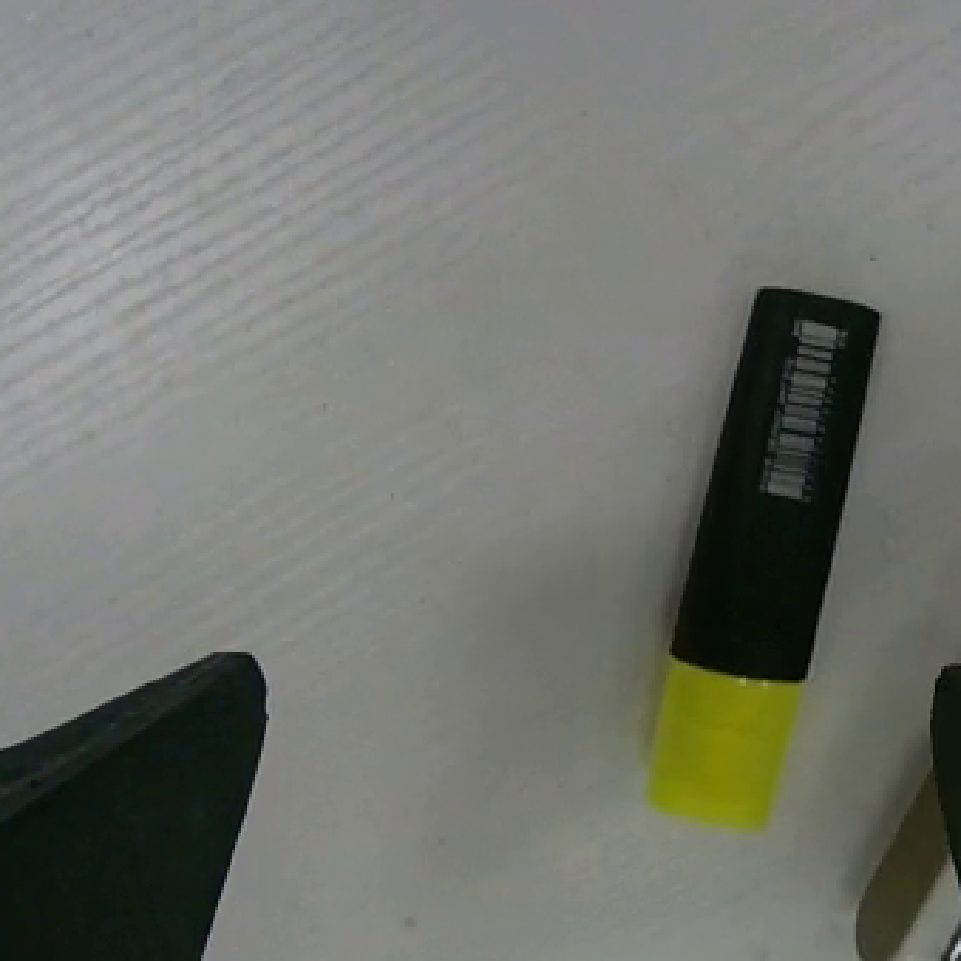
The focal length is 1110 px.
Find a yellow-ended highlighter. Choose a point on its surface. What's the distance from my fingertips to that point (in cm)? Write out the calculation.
Where the fingertips would meet: pixel (591, 682), depth ≈ 14.9 cm
Yellow-ended highlighter: pixel (752, 593), depth ≈ 20.9 cm
Forward = object depth - fingertip depth = 20.9 - 14.9 = 6.0 cm
Right of the fingertips ≈ 2.8 cm
Down from the fingertips ≈ -1.0 cm
Distance = sqrt(forward^2 + right^2 + down^2) = sqrt(6.0^2 + 2.8^2 + (-1.0)^2) = 6.7 cm
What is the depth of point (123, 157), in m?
0.199
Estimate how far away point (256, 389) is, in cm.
21.0
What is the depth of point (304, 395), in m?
0.211
